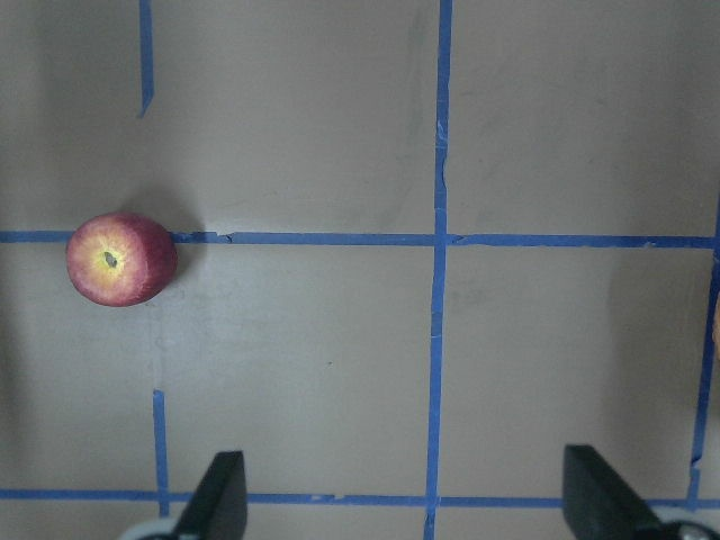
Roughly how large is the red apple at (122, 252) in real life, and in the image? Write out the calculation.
True size: about 7.0 cm
Opposite edges: (122, 213), (122, 306)
Apparent size = 306 - 213 = 93 px
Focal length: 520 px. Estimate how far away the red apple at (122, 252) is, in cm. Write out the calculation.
Distance from the camera = focal length * true size / apparent size = 520 * 7.0 / 93 = 39.1 cm
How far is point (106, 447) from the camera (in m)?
0.472
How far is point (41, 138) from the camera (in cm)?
43.4
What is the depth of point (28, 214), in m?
0.444
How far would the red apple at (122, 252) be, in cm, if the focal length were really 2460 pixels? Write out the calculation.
Distance from the camera = focal length * true size / apparent size = 2460 * 7.0 / 93 = 185.2 cm
